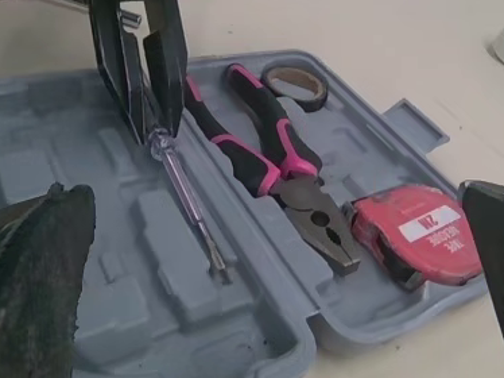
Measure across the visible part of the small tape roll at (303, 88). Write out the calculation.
Actual size ≈ 4.4 cm
Edge pixels: (267, 68), (325, 100)
Apparent size = sqrt((325 - 267)^2 + (100 - 68)^2) = 66 px
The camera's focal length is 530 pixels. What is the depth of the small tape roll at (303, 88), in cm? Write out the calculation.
Distance from the camera = focal length * actual size / apparent size = 530 * 4.4 / 66 = 35.3 cm
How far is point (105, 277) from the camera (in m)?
0.204
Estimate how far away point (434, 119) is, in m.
0.369
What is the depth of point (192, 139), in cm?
26.8
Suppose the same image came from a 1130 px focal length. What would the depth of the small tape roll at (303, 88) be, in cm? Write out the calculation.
Distance from the camera = focal length * actual size / apparent size = 1130 * 4.4 / 66 = 75.3 cm
